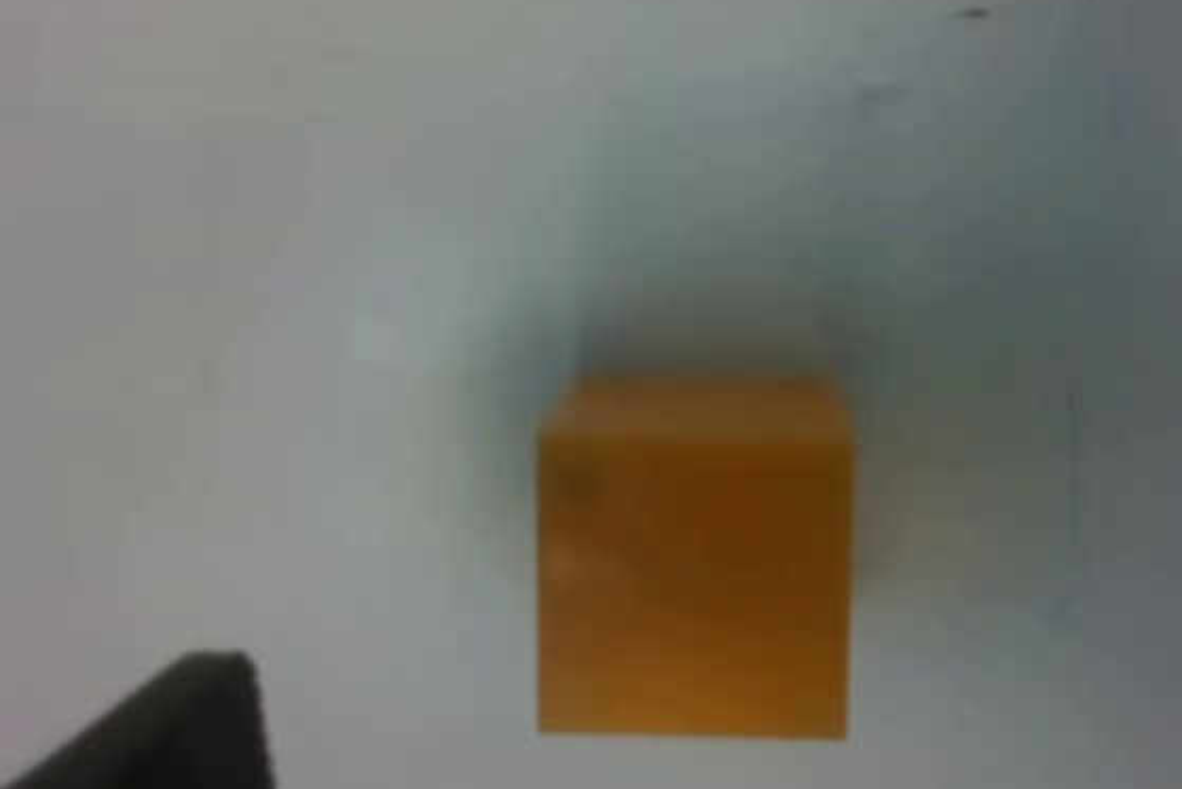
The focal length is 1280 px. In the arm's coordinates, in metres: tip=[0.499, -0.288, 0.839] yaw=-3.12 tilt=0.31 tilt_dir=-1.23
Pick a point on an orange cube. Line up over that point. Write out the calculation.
Orange cube: at (696, 555)
Where the gripper would land: (721, 586)
Error right in the picture: about -0.003 m
Error up in the picture: about 0.004 m
Picture right, in the arm's axes = (cos(yaw), sin(yaw)) = (cos(-3.12), sin(-3.12)) = (-1.000, -0.022)
Picture up, in the arm's axes = (-sin(yaw), cos(yaw)) = (0.022, -1.000)
Move = error right * picture right + error up * picture up = -0.003 * (-1.000, -0.022) + 0.004 * (0.022, -1.000) = (0.003, -0.004) m
Target = tip + move = (0.499, -0.288) + (0.003, -0.004) = (0.502, -0.292) m
Length of the move = sqrt(0.003^2 + (-0.004)^2) = 0.005 m
Lined up before moving (within 0.02 m)? 0.005 < 0.02, so yes
